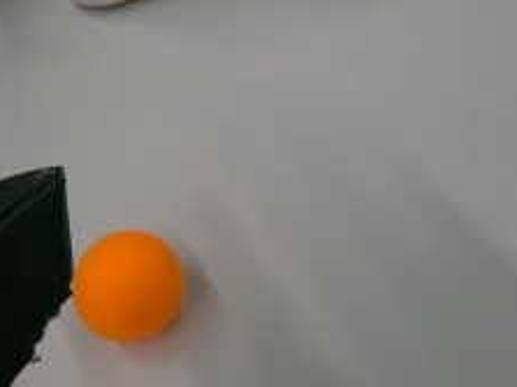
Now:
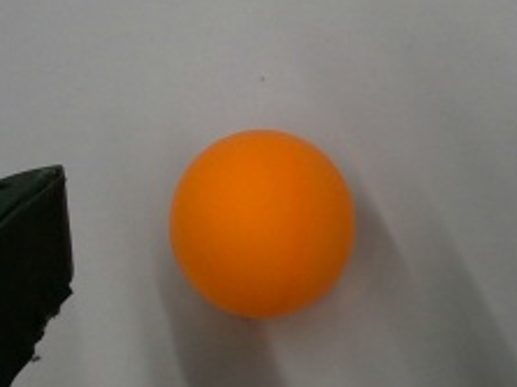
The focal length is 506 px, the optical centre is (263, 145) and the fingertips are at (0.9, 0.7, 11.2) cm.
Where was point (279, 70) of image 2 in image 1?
[146, 197]
